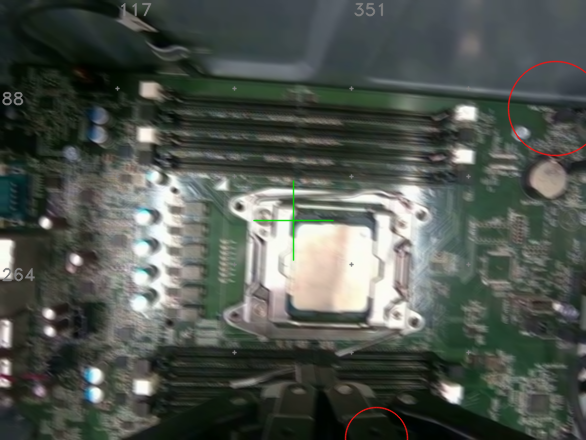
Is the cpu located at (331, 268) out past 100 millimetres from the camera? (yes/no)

yes

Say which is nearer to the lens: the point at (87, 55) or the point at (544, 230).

the point at (87, 55)

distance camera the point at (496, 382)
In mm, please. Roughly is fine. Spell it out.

one hundred ninety-eight millimetres

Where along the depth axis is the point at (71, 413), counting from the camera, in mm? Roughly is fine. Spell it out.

one hundred eighty-two millimetres

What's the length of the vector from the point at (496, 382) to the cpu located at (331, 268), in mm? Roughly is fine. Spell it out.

one hundred fifteen millimetres

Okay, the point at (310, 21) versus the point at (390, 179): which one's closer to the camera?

the point at (310, 21)

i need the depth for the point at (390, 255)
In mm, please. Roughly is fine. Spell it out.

one hundred eighty-four millimetres

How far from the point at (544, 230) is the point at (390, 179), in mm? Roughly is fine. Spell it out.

ninety-two millimetres

